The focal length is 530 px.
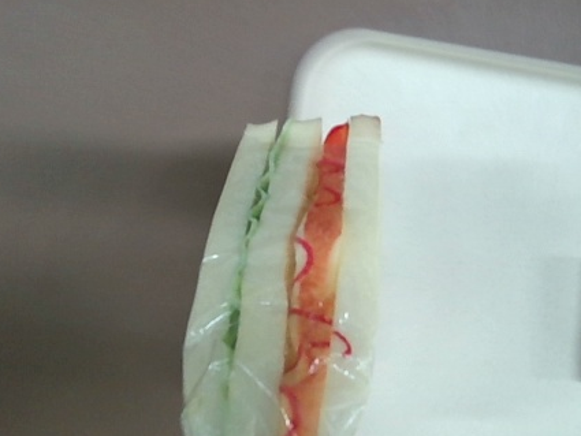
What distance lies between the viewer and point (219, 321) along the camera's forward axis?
135 millimetres

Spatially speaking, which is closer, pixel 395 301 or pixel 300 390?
pixel 300 390

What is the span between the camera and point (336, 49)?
0.290 m

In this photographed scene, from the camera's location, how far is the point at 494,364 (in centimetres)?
31.2

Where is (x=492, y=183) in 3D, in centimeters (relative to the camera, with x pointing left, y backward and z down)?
(-11.6, -29.3, -2.0)

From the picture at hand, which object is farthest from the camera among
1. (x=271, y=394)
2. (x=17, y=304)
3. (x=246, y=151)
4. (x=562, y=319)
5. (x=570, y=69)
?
(x=17, y=304)

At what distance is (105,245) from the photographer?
324 mm

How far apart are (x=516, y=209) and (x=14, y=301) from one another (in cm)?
30.4

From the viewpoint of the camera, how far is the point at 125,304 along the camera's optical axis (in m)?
0.330

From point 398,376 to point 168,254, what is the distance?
15.6cm

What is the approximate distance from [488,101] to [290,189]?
17.6 centimetres

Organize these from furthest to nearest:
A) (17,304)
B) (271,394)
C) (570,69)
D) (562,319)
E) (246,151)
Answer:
(17,304)
(562,319)
(570,69)
(246,151)
(271,394)

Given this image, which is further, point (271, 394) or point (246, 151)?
point (246, 151)

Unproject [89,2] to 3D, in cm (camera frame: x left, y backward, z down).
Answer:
(10.9, -30.0, -11.8)

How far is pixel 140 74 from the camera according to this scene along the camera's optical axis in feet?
0.999

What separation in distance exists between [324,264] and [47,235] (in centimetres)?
24.0

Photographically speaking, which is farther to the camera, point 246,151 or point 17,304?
point 17,304

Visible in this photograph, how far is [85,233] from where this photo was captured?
0.324 meters

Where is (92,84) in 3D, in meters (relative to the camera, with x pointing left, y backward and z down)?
(0.110, -0.308, -0.075)

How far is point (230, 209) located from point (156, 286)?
182 mm

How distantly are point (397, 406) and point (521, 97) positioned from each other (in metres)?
0.198

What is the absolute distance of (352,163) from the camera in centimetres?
16.8

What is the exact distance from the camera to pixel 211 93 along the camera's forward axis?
30.2 cm
